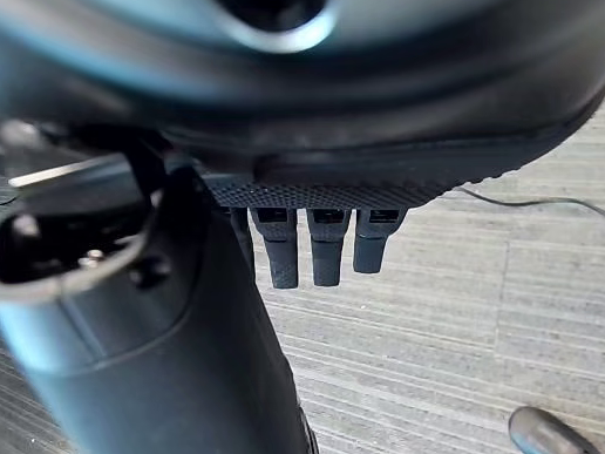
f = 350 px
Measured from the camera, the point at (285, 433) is 72 millimetres away.
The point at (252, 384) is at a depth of 64 millimetres.
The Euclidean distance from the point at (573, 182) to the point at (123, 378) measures 763 millimetres.
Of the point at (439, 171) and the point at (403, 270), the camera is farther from the point at (403, 270).
